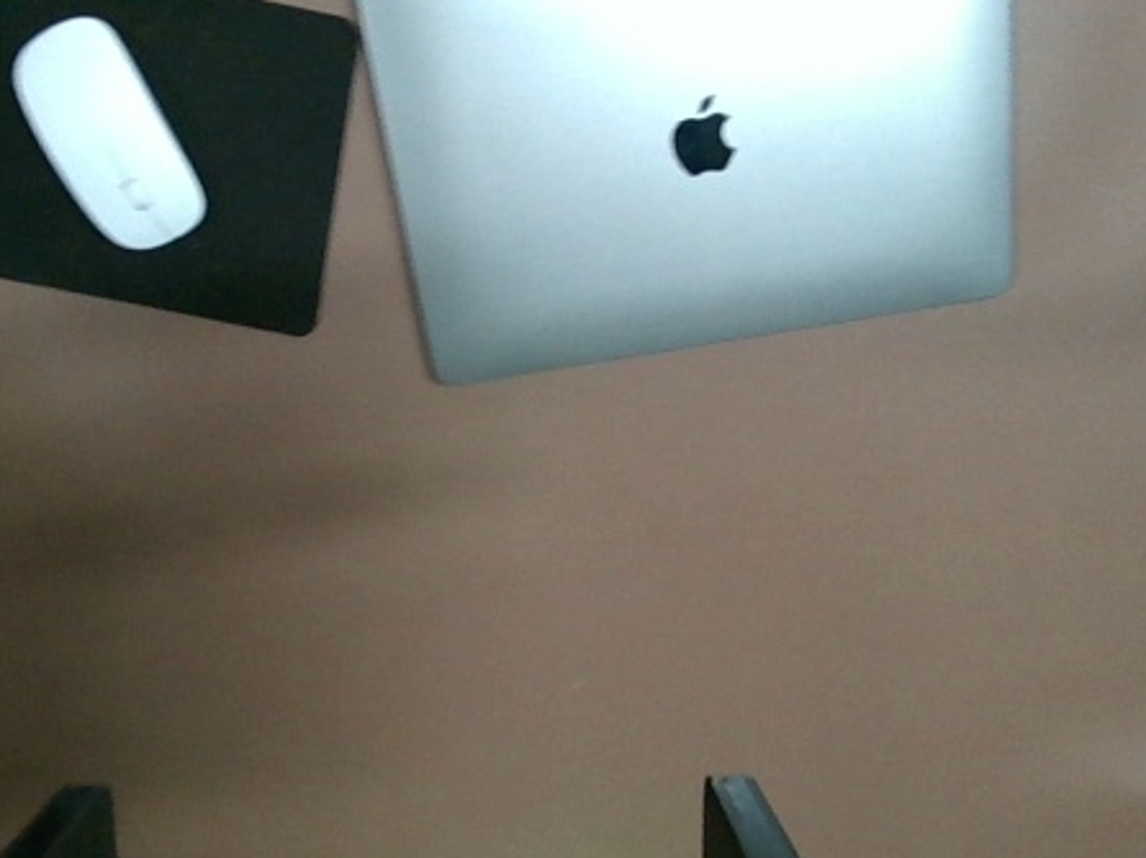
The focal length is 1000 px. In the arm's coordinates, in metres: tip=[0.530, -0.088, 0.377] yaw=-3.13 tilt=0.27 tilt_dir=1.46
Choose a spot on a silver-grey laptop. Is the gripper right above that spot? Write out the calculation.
Silver-grey laptop: pixel (702, 109)
Where the gripper would land: (480, 297)
Gap right in the image ~ 0.110 m
Gap up in the image ~ 0.092 m
Image right, in the arm's axes = (cos(yaw), sin(yaw)) = (cos(-3.13), sin(-3.13)) = (-1.000, -0.012)
Image up, in the arm's axes = (-sin(yaw), cos(yaw)) = (0.012, -1.000)
Move = gap right * image right + gap up * image up = 0.110 * (-1.000, -0.012) + 0.092 * (0.012, -1.000) = (-0.109, -0.093) m
New position = tip + move = (0.530, -0.088) + (-0.109, -0.093) = (0.421, -0.181) m
Length of the move = sqrt((-0.109)**2 + (-0.093)**2) = 0.143 m
Lined up (within 0.02 m)? 0.143 >= 0.02, so no
